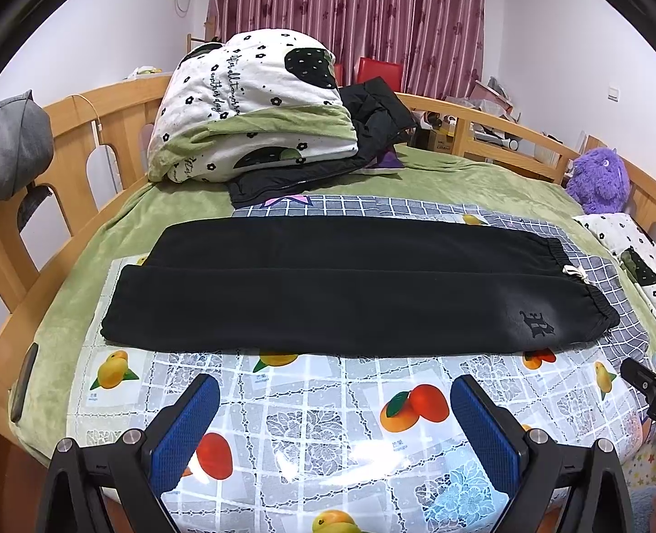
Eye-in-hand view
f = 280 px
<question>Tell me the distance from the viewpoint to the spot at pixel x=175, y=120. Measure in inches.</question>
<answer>approximately 24.1 in</answer>
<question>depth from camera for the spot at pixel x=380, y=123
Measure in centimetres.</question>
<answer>approximately 77.0 cm</answer>
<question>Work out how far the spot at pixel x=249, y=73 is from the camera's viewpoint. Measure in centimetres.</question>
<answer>approximately 56.6 cm</answer>
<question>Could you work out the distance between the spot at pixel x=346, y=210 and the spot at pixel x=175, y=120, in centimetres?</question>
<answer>approximately 54.0 cm</answer>
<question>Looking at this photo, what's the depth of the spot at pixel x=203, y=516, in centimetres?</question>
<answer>approximately 16.7 cm</answer>
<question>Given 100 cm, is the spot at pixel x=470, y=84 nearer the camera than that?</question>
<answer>no</answer>
